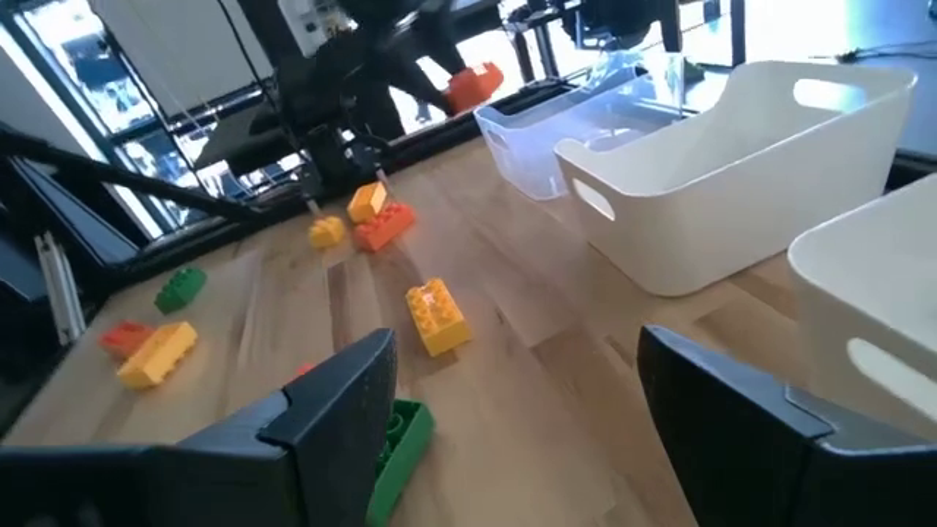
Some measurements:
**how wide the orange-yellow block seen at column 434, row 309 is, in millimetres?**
Roughly 31 millimetres.

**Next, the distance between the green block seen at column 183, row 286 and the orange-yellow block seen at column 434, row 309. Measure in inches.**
Close to 15.1 inches.

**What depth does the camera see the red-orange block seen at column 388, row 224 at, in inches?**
Roughly 20.7 inches from the viewpoint.

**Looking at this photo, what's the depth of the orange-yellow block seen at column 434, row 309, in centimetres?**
The depth is 35.2 centimetres.

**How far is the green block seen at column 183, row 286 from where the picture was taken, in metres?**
Roughly 0.564 metres.

